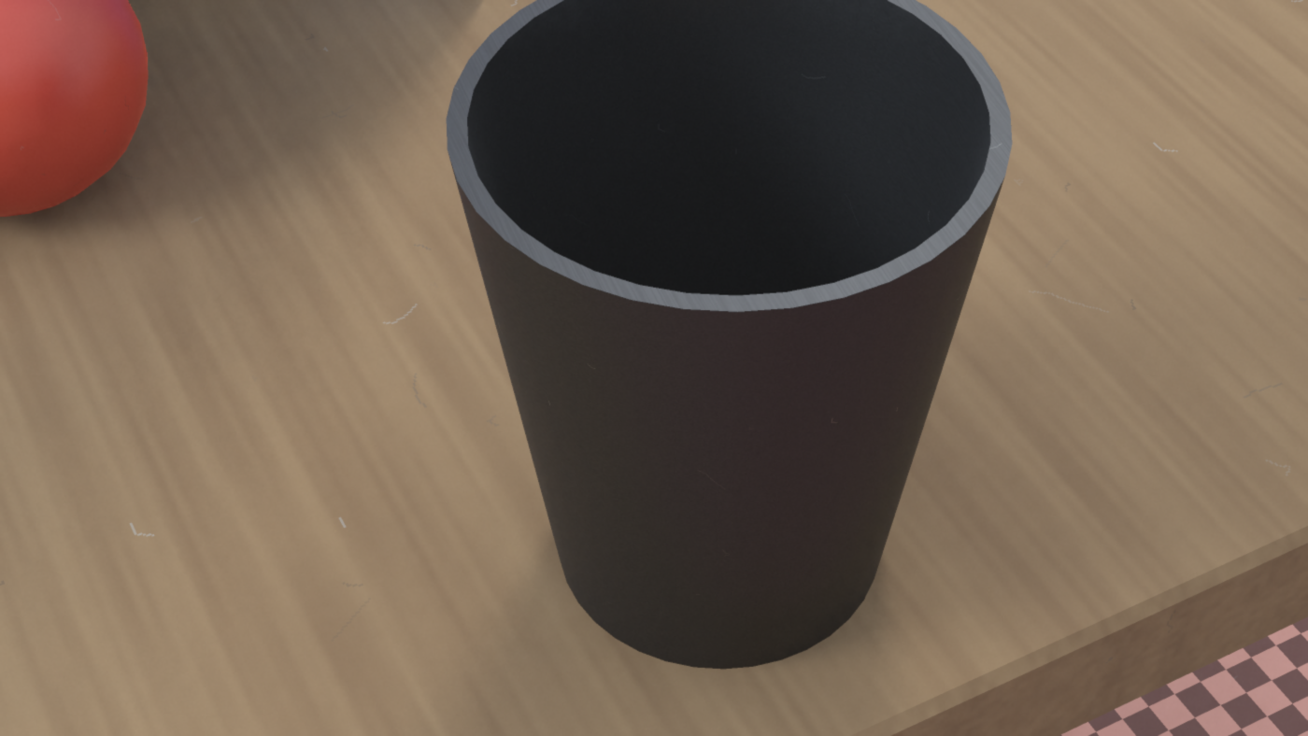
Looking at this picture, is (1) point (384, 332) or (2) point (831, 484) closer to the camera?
(2) point (831, 484)

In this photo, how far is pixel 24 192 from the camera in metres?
0.40

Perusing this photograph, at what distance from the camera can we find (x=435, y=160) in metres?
0.44

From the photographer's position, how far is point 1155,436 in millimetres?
379

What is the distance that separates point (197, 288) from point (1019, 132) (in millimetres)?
177

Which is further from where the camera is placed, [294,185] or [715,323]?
[294,185]

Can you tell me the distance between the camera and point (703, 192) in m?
0.35

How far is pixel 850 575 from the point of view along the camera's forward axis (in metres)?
0.34

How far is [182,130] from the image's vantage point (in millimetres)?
444

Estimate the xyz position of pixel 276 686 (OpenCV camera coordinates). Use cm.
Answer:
(-6.3, 5.3, 34.1)

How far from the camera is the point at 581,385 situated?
11.42 inches

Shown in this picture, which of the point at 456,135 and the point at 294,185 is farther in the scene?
the point at 294,185

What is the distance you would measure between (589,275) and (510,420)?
0.12 meters

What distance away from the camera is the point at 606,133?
0.33 metres

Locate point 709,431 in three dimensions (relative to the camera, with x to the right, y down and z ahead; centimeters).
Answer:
(0.8, 0.9, 28.8)

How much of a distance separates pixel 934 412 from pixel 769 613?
71 mm

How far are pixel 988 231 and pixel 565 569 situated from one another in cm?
12.5
